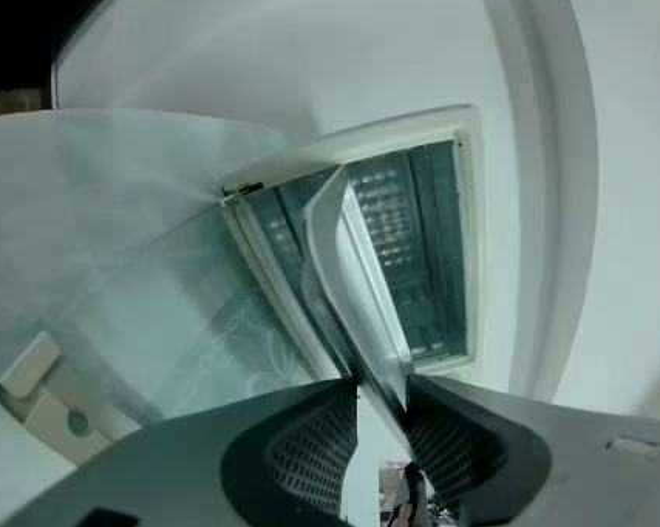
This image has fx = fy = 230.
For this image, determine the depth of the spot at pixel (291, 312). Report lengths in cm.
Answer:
The spot at pixel (291, 312) sits about 29.3 centimeters away.
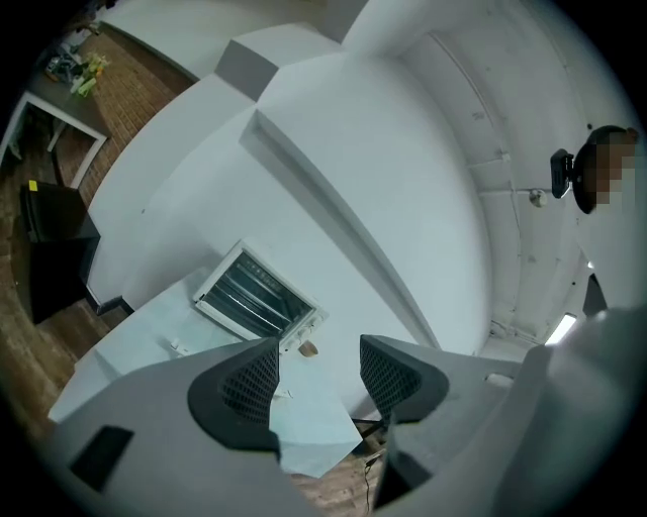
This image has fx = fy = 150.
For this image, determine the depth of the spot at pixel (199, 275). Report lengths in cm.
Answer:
The spot at pixel (199, 275) sits about 53.5 centimeters away.
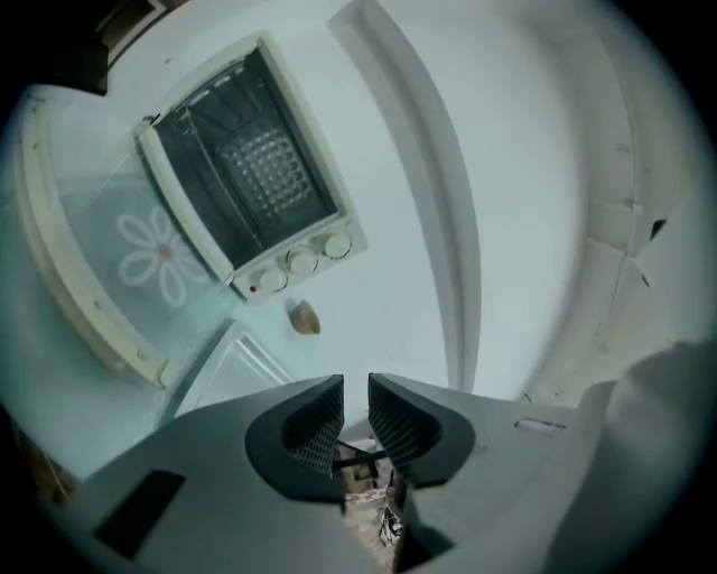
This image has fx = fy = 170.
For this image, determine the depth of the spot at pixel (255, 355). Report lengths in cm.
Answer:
The spot at pixel (255, 355) sits about 27.3 centimeters away.
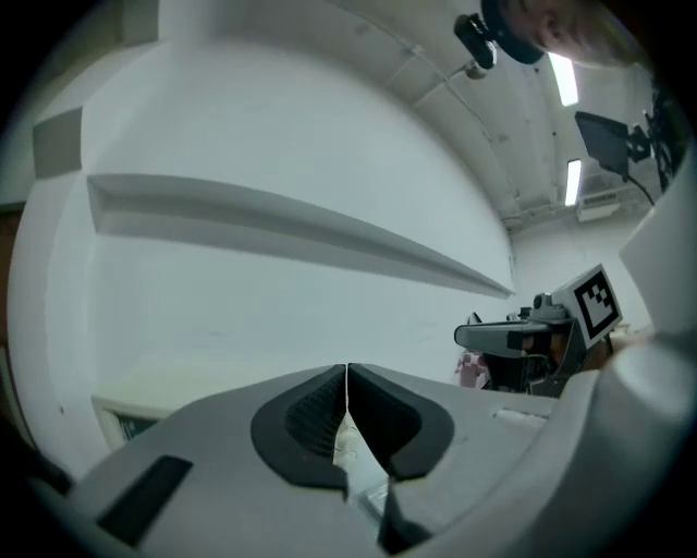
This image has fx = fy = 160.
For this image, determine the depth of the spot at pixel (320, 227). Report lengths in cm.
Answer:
The spot at pixel (320, 227) sits about 65.9 centimeters away.
